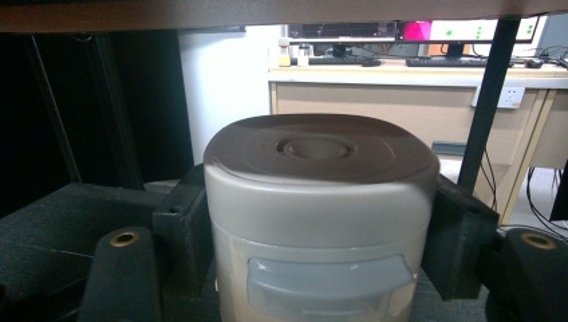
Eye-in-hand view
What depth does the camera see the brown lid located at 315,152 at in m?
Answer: Approximately 0.08m
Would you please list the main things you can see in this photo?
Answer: I can see a rounded container between dark gripper fingers, with a desk, monitors, keyboards, a wall socket and some cables behind it.
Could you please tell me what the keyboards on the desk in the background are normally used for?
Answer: They are normally used for typing text and commands into a computer.
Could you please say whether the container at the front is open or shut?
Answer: It is shut.
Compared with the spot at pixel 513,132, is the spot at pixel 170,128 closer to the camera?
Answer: No
